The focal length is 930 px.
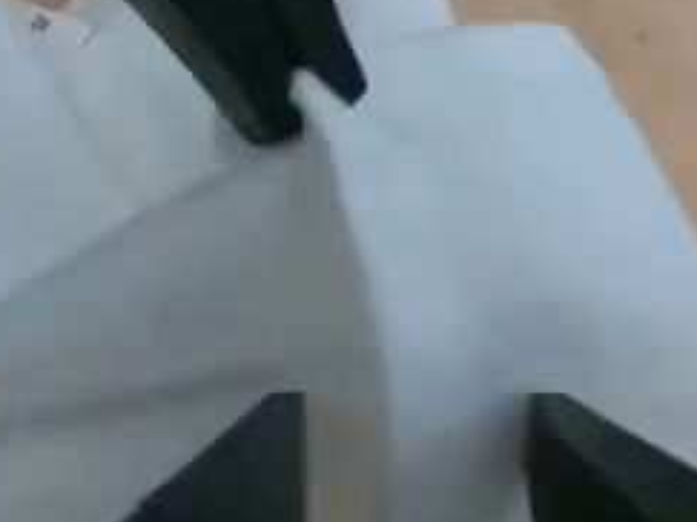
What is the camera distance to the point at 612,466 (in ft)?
0.277

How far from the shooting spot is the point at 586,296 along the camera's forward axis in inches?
4.55

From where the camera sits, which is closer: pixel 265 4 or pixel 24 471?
pixel 265 4

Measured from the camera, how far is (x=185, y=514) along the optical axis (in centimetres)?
7.3

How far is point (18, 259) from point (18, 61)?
0.059m

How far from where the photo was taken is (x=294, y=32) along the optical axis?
9.6 cm

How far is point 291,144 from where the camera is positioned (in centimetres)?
10.6

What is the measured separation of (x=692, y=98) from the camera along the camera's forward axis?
0.341m

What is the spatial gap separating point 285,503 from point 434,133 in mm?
54

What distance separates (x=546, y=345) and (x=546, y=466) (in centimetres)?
1.9

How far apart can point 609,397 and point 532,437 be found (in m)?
0.018

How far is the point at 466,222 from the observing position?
11.2 centimetres

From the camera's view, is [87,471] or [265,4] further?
[87,471]

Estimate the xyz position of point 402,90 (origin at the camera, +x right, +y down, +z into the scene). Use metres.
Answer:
(0.007, -0.022, 0.120)

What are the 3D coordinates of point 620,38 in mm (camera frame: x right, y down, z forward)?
(105, -86, 362)

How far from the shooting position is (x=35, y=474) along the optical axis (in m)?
0.167

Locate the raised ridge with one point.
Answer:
(342, 159)
